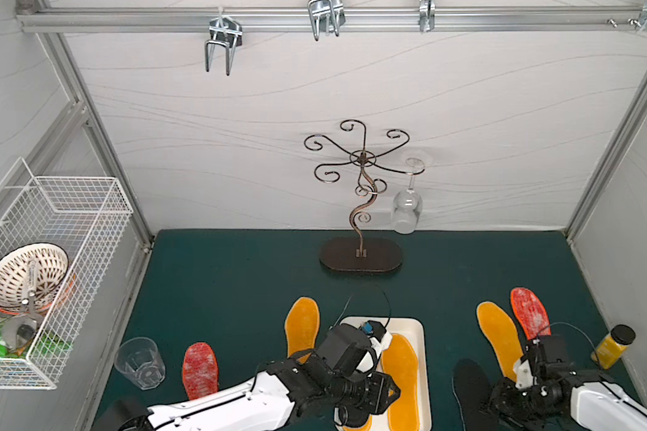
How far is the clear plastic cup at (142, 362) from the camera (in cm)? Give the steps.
True size: about 12.2 cm
Opposite edges: (120, 343), (164, 380)
Apparent size = sqrt((164 - 120)^2 + (380 - 343)^2) = 57 px
Focal length: about 450 px
Depth = focal length * true size / apparent size = 450 * 12.2 / 57 = 96.3 cm
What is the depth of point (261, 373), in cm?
59.7
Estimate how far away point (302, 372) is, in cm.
64.7
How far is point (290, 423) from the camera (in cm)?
60.5
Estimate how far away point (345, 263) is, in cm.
116.4
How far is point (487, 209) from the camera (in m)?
1.219
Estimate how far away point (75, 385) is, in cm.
95.1
